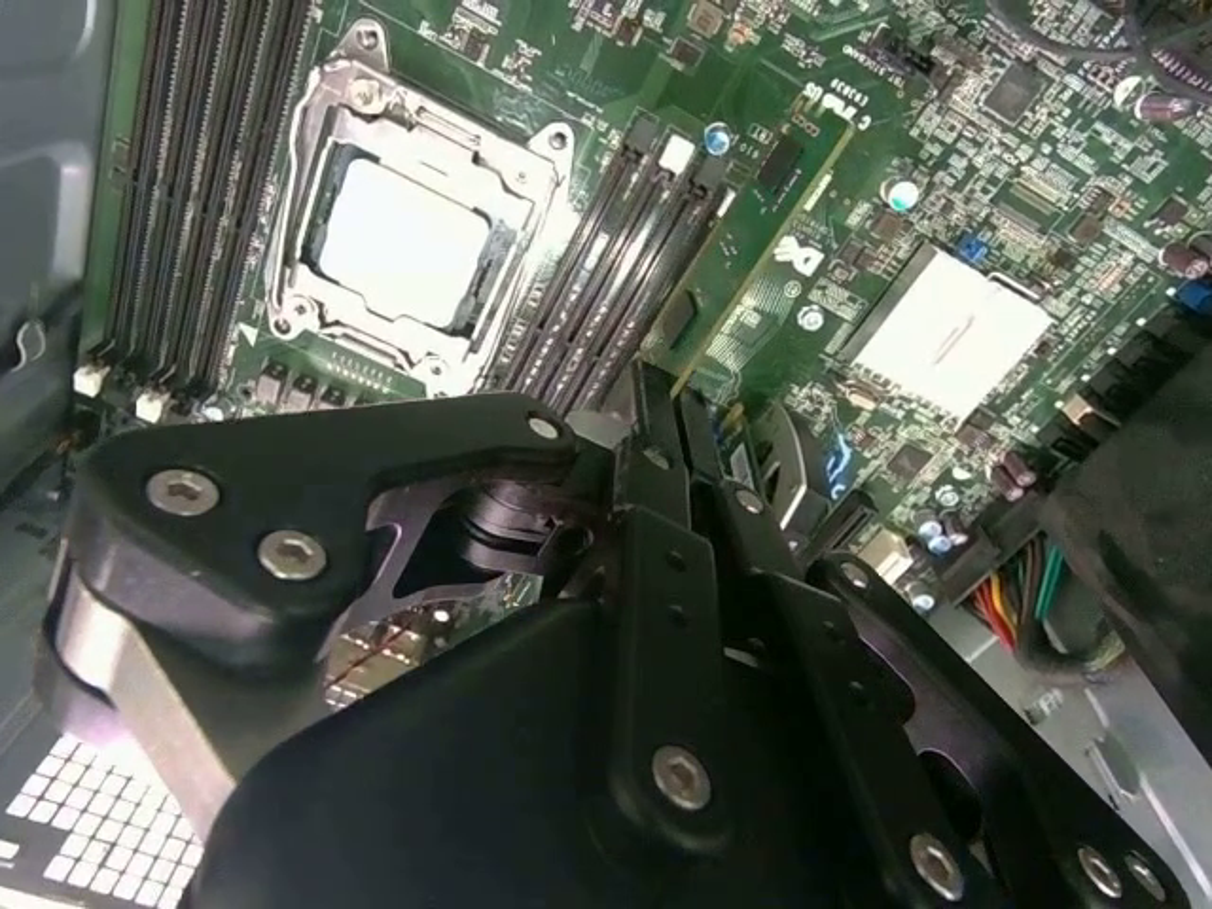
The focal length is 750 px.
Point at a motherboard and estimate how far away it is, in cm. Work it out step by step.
Pixel: (885, 222)
Opposite edges: (99, 196), (1150, 325)
Span in pixels = sqrt((1150 - 99)^2 + (325 - 196)^2) = 1059 px
Real span: about 32.5 cm
Depth = focal length * real span / span in pixels = 750 * 32.5 / 1059 = 23.0 cm
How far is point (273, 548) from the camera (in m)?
0.07
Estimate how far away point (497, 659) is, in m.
0.07
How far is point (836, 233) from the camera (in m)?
0.22
